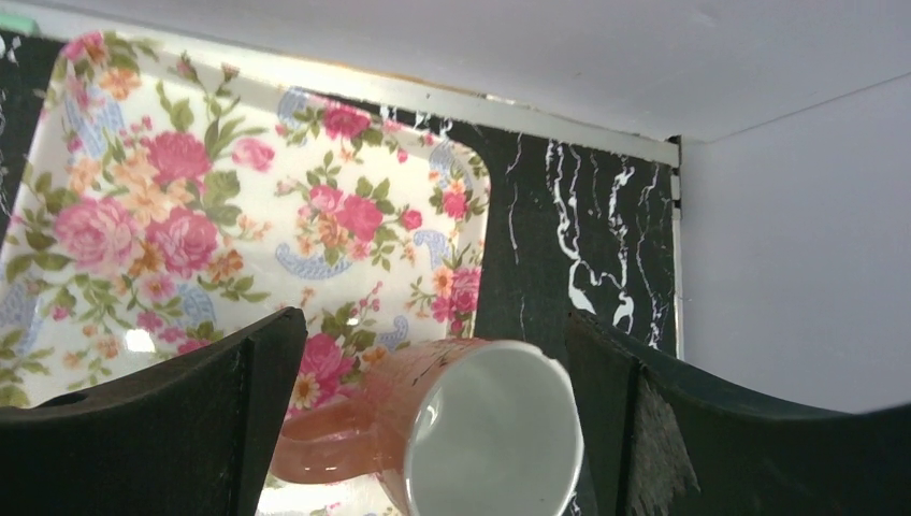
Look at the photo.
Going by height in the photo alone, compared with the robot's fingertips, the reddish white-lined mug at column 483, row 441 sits lower.
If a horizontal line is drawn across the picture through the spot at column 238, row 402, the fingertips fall above it.
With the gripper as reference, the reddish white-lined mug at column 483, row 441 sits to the right.
